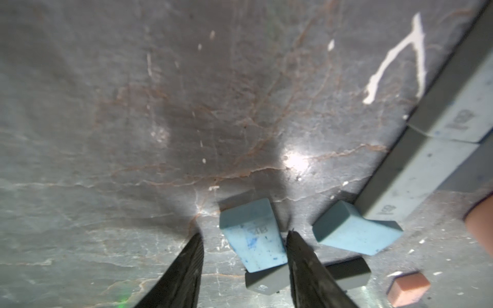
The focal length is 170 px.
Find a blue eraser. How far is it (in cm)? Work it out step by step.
Location: (249, 228)
Edge pixels: (229, 245), (278, 229)
Apparent size = √((278 - 229)² + (245 - 229)²) = 52 px
Real size ≈ 2.5 cm
Depth = focal length · real size / apparent size = 170 · 2.5 / 52 = 8.2 cm
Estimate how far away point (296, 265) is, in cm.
8.6
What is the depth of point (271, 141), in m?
0.07
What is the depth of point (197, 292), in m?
0.09
